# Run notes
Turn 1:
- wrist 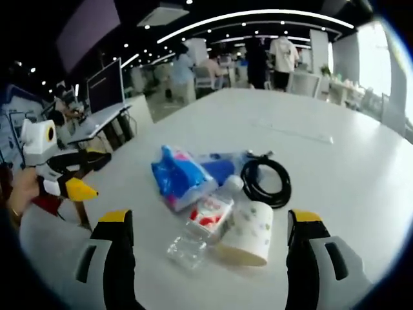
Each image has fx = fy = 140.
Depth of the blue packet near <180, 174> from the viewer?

25.2 cm.

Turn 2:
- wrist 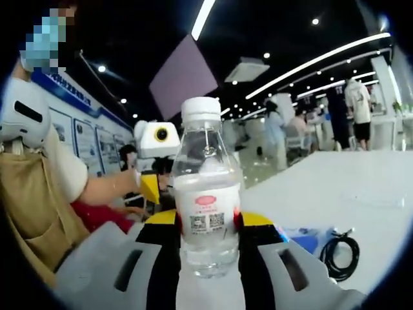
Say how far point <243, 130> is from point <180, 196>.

515.5 cm.

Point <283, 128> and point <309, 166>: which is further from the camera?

Point <283, 128>.

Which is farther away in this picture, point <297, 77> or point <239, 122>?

Point <239, 122>.

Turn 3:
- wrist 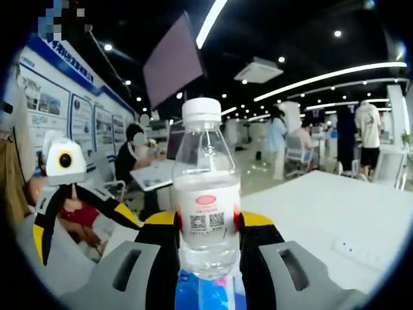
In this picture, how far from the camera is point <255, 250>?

5.8 cm.

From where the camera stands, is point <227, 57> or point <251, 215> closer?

Point <251, 215>.

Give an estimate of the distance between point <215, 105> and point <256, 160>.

465.0 cm.

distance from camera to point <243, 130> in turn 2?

500.4 cm.

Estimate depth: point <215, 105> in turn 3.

10.5 cm.

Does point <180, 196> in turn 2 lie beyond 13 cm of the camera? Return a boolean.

False

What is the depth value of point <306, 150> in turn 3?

225.3 cm.

